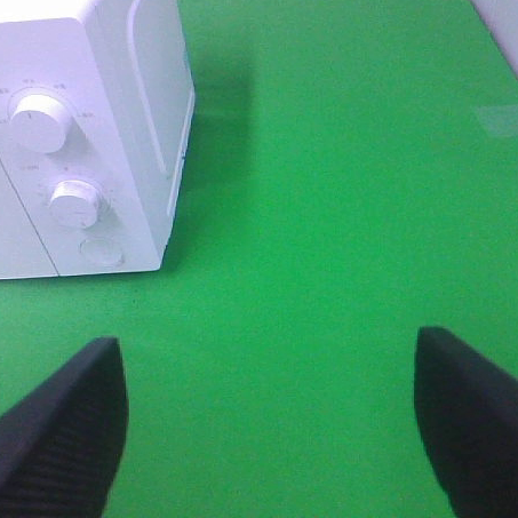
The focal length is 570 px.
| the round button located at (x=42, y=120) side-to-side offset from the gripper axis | left: 13.3 cm |
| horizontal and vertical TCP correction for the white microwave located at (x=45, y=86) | left: 13.0 cm / up: 2.3 cm |
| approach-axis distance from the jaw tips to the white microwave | 27.2 cm |
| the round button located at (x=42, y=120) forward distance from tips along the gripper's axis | 26.9 cm |
